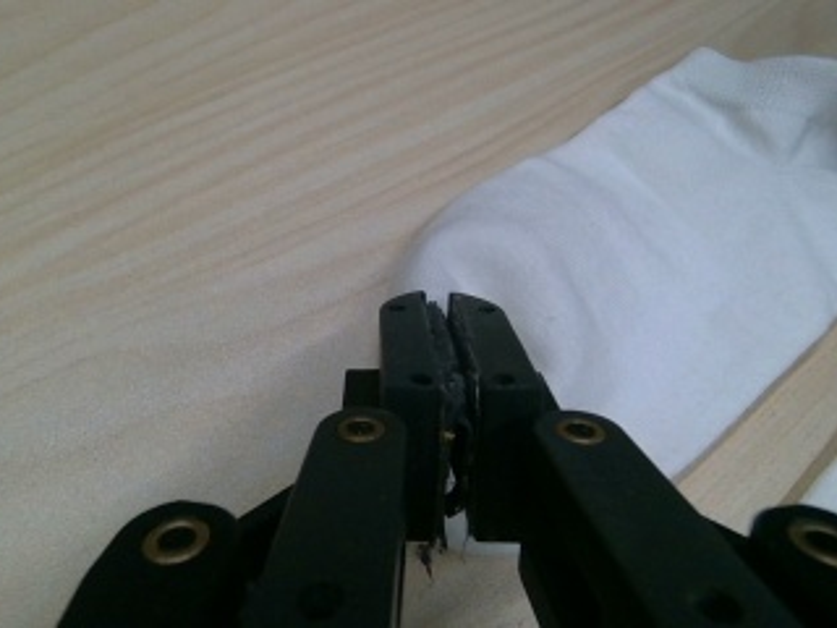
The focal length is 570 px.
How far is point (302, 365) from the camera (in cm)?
12.0
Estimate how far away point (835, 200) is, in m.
0.162
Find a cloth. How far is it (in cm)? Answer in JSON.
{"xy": [673, 247], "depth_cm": 14.3}
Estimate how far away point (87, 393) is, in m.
0.111
